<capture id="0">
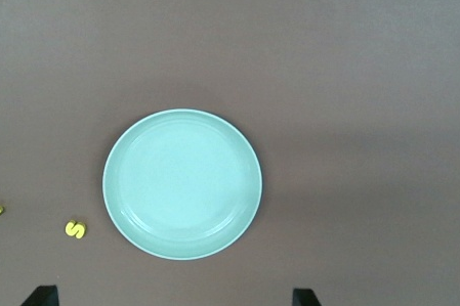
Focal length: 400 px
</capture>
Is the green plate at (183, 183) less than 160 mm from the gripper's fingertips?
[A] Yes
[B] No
[B]
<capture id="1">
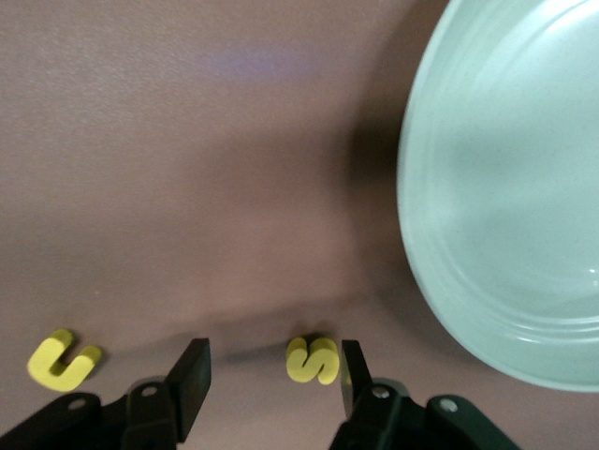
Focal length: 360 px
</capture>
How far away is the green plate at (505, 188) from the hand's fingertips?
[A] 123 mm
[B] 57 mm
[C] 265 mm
[A]
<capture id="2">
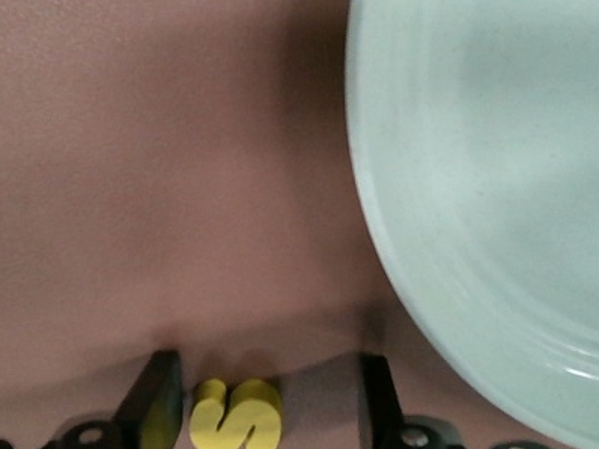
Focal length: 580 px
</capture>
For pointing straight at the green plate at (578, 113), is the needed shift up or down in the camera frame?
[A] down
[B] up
[B]
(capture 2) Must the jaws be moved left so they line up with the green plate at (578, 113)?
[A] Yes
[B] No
[B]
